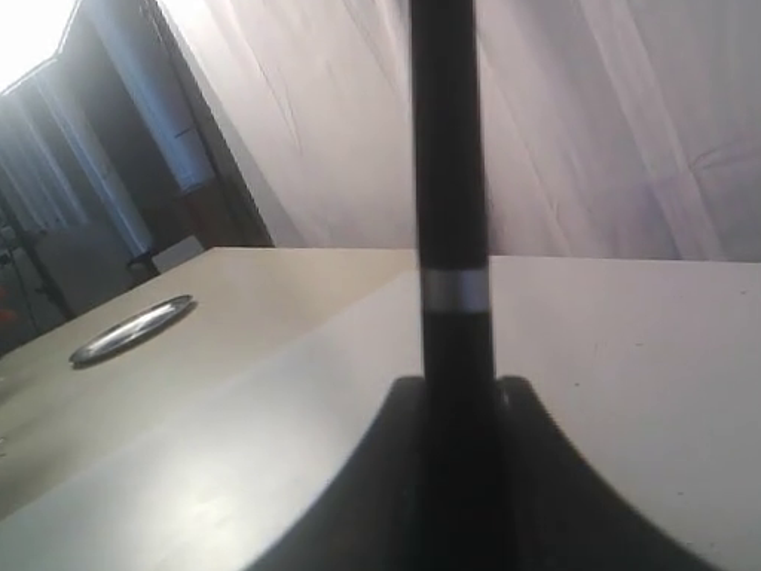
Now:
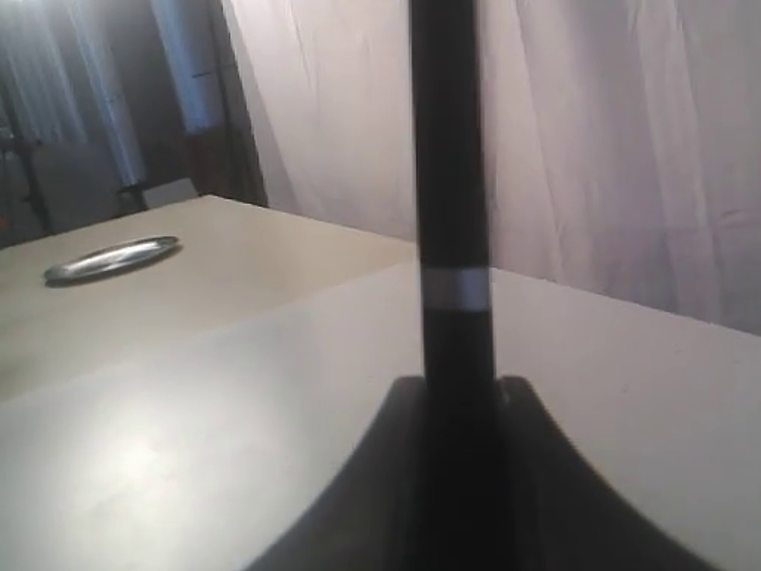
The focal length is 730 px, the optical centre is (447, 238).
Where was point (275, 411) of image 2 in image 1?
[310, 438]
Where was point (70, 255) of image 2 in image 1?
[92, 334]
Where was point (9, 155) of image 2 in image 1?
[17, 252]
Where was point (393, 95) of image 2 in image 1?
[366, 112]
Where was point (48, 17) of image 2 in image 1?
[25, 108]
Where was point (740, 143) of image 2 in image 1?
[701, 83]
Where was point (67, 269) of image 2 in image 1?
[92, 349]
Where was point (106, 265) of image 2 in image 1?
[128, 336]
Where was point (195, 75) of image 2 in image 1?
[177, 134]
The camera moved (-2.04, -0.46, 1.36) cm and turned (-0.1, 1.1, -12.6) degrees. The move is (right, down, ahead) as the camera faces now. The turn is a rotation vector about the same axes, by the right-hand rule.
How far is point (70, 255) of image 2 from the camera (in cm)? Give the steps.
Match in image 1: (92, 334)
Lens distortion: small
With the camera's turn undone = (92, 334) rotated by (0.1, -1.1, 12.6) degrees = (62, 252)
Parallax in x = 62 - 70 = -8 px, too small to triangulate
Estimated depth ≈ 161.3 cm
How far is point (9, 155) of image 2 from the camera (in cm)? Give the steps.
Match in image 1: (17, 252)
Lens distortion: small
With the camera's turn undone = (17, 252) rotated by (0.1, -1.1, 12.6) degrees = (6, 154)
Parallax in x = 6 - 9 = -3 px, too small to triangulate
Estimated depth ≈ 258.0 cm
